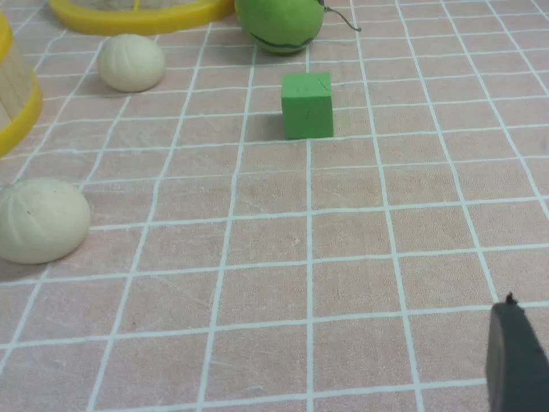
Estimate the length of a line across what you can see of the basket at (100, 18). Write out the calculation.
True span ≈ 16.1 cm
Edges: (58, 18), (222, 18)
Span in the image = 222 − 58 = 164 px
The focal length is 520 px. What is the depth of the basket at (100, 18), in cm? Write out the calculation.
Distance from the camera = focal length × true span / span in the image = 520 × 16.1 / 164 = 51.0 cm
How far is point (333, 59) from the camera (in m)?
0.47
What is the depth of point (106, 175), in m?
0.36
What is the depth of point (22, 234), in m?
0.28
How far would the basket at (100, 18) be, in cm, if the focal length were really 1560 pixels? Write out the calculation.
Distance from the camera = focal length × true span / span in the image = 1560 × 16.1 / 164 = 153.1 cm
